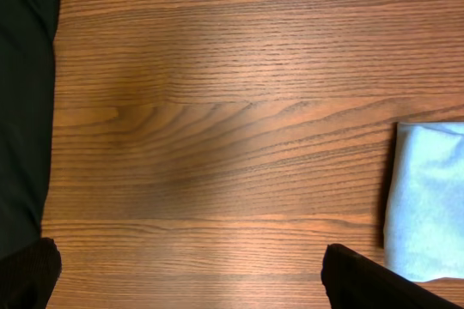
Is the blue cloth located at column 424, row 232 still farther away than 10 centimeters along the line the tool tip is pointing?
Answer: Yes
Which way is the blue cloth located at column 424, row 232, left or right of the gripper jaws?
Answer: Right
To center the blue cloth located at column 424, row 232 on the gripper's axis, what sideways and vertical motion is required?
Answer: 23.2 centimeters right and 11.7 centimeters down
